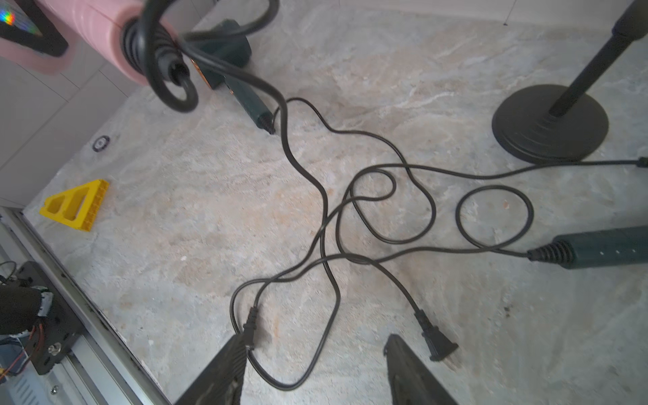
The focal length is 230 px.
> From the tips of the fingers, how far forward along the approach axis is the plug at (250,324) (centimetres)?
13.6 centimetres
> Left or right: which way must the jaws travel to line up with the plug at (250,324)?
Left
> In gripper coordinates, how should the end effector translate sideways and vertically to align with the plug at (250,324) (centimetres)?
8.1 centimetres left, 15.5 centimetres down
